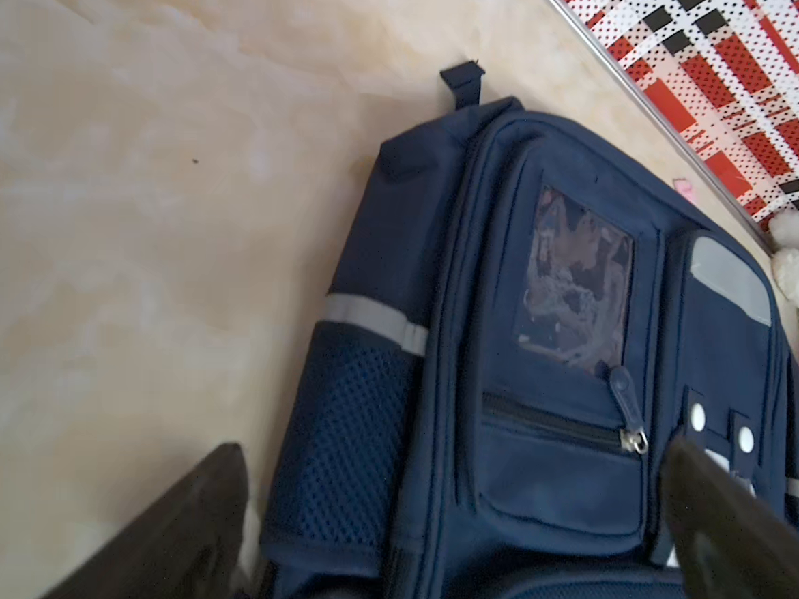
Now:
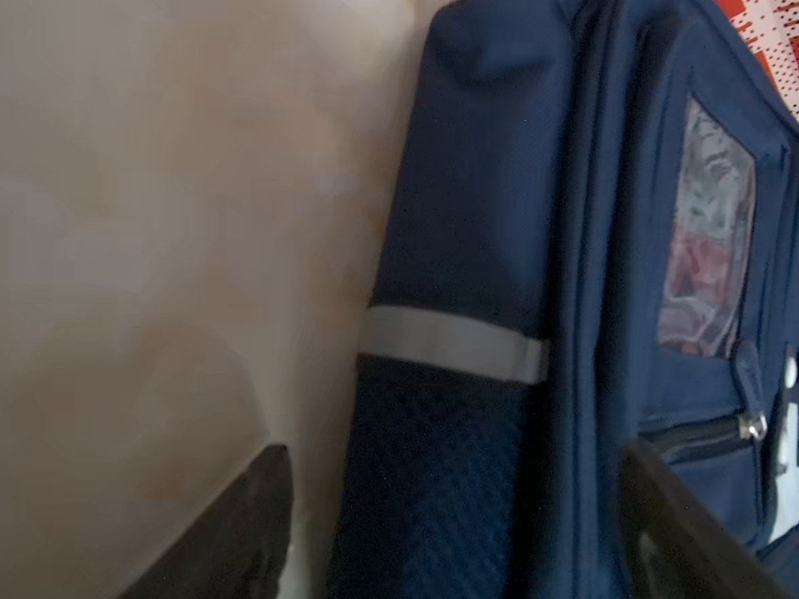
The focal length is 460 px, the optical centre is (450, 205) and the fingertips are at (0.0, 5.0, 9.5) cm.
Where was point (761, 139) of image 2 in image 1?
[628, 219]
